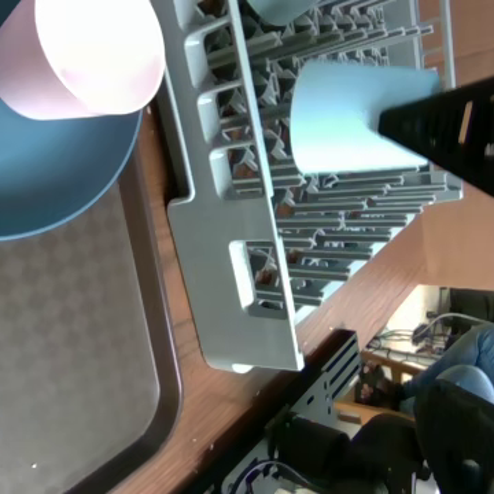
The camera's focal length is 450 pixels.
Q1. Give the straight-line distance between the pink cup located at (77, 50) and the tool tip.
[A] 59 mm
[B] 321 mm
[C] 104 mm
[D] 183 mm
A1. D

